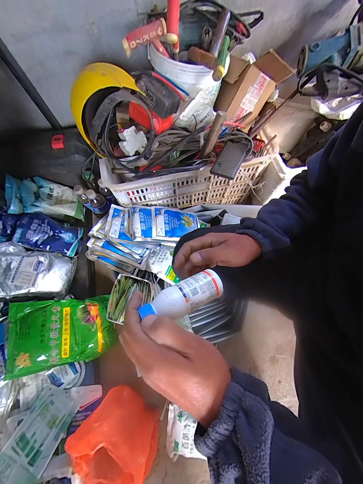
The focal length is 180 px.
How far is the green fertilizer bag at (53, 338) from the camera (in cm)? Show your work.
Opposite edges: (6, 343), (116, 334)
Actual size ≈ 38.1 cm
Size in pixels = √((116 − 6)² + (343 − 334)²) = 110 px
Distance from the camera = focal length × actual size ÷ size in pixels = 180 × 38.1 ÷ 110 = 62.3 cm
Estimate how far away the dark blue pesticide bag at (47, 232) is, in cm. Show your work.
Opposite edges: (16, 224), (78, 246)
Actual size ≈ 25.8 cm
Size in pixels = √((78 − 16)² + (246 − 224)²) = 66 px
Distance from the camera = focal length × actual size ÷ size in pixels = 180 × 25.8 ÷ 66 = 70.4 cm
